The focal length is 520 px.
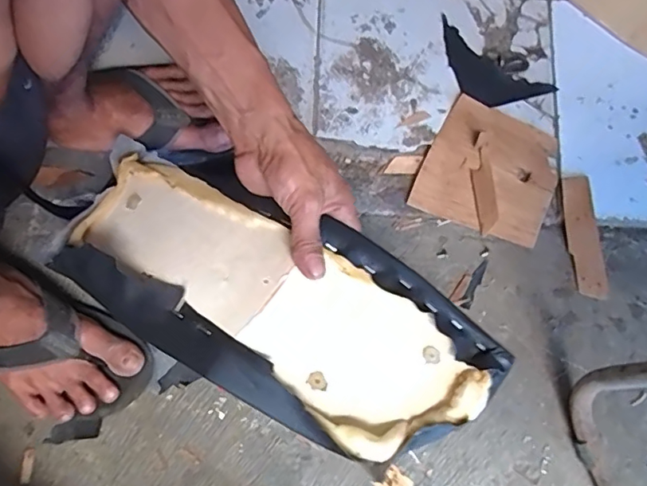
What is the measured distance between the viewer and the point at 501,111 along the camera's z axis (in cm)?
63.5

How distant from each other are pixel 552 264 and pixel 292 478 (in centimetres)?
37.9

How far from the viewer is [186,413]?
56.2cm

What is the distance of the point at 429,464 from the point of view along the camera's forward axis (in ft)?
1.814

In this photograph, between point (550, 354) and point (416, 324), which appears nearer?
point (416, 324)

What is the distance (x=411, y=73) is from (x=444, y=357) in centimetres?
38.0

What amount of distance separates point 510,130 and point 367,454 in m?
0.429

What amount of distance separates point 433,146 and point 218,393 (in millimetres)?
379

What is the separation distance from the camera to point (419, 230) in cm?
61.4

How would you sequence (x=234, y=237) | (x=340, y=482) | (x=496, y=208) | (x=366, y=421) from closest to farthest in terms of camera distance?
(x=366, y=421) < (x=234, y=237) < (x=340, y=482) < (x=496, y=208)

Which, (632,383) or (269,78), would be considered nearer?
(269,78)

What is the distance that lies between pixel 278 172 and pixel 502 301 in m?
0.338

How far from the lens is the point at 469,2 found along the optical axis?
66.3 centimetres

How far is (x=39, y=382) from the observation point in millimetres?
531

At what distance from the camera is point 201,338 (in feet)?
1.306

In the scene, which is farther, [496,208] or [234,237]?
[496,208]

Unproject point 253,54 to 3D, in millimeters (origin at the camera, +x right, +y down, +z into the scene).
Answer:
(-53, -143, 396)

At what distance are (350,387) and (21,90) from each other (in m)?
0.326

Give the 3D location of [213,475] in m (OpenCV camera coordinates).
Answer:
(-0.116, 0.245, 0.547)

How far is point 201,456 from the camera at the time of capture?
0.551 metres

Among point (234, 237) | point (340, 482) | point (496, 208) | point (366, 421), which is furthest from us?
point (496, 208)

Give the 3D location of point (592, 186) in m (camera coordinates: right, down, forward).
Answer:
(0.324, -0.069, 0.621)

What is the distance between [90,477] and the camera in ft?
1.779
